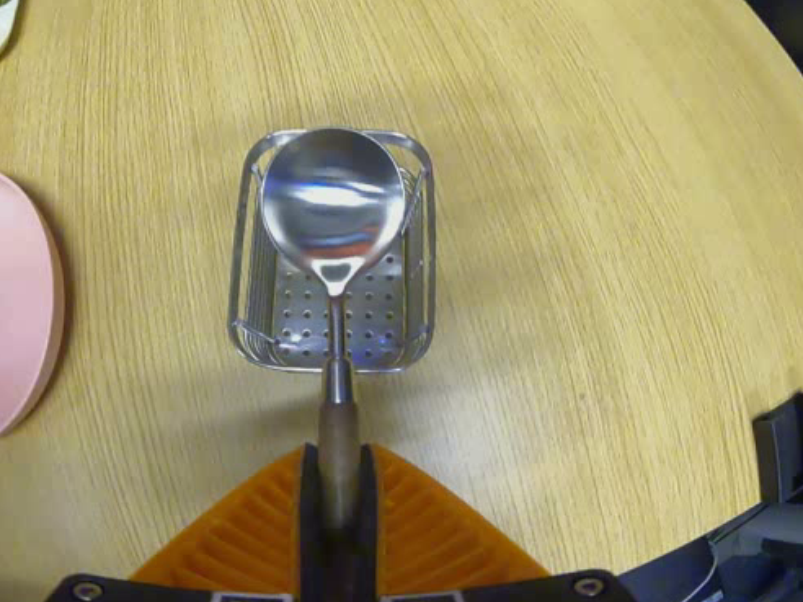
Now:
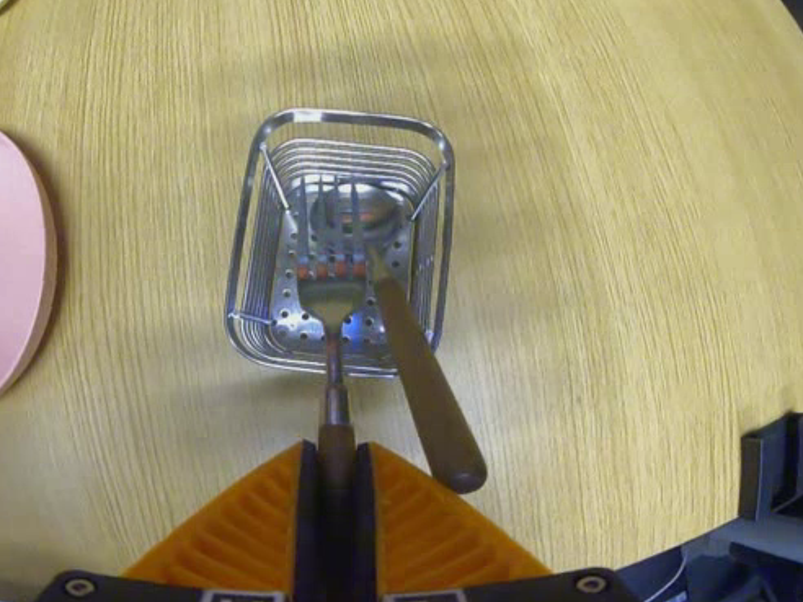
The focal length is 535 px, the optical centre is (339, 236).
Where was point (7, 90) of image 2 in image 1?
[6, 137]
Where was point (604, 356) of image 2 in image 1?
[603, 353]
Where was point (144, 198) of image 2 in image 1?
[145, 230]
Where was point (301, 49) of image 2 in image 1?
[285, 83]
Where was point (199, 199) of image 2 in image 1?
[198, 229]
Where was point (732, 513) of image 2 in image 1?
[753, 498]
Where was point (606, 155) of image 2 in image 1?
[583, 161]
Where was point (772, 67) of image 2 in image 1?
[739, 62]
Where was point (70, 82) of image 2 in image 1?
[68, 125]
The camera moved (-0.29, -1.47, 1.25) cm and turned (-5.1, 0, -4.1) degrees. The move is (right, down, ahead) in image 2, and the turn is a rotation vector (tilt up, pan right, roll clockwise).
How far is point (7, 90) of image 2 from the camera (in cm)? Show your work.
Same point in image 1: (6, 137)
Lens distortion: too large to triangulate
Depth ≈ 32.7 cm
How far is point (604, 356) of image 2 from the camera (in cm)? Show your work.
Same point in image 1: (603, 353)
Lens distortion: too large to triangulate
Depth ≈ 26.8 cm
